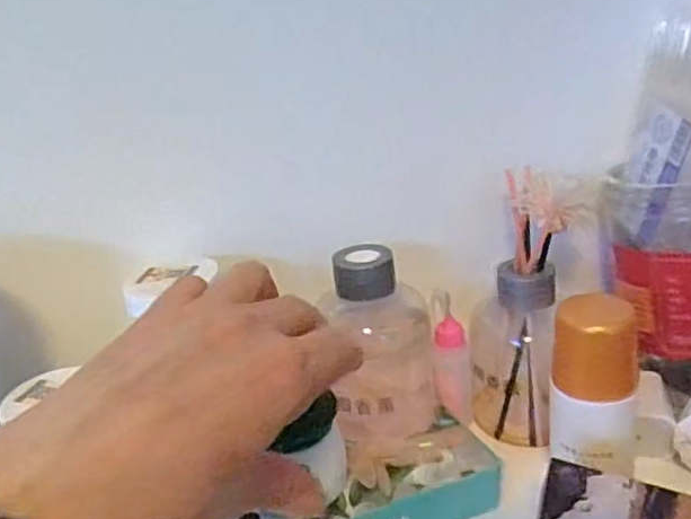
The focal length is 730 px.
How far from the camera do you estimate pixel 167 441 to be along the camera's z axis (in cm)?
20.9

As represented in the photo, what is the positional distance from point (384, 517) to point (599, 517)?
0.097m

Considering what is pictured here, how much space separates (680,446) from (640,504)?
0.095 m

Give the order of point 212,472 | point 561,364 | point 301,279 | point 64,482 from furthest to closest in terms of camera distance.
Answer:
point 301,279, point 561,364, point 212,472, point 64,482

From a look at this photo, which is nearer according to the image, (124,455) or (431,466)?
(124,455)

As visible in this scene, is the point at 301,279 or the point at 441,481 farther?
the point at 301,279

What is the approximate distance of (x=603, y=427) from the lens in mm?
326

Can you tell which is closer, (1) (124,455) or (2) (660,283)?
(1) (124,455)

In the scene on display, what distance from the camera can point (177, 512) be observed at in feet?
0.676

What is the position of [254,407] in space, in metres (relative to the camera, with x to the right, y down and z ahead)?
(-0.029, 0.047, 0.231)

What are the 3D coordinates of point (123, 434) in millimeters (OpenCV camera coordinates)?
(-63, 50, 204)

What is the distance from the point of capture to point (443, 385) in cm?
39.4

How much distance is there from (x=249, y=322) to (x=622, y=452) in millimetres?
193

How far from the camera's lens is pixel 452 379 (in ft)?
1.295

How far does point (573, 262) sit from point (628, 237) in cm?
4.2

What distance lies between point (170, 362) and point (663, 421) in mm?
255

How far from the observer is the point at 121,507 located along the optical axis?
0.635 ft

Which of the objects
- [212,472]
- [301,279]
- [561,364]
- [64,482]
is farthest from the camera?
[301,279]

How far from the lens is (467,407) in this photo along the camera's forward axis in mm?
403

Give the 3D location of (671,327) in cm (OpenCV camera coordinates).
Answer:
(17.1, 3.6, 38.2)

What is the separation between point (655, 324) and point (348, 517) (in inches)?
7.68

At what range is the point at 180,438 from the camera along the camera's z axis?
0.694 ft

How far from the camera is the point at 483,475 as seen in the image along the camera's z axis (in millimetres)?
341
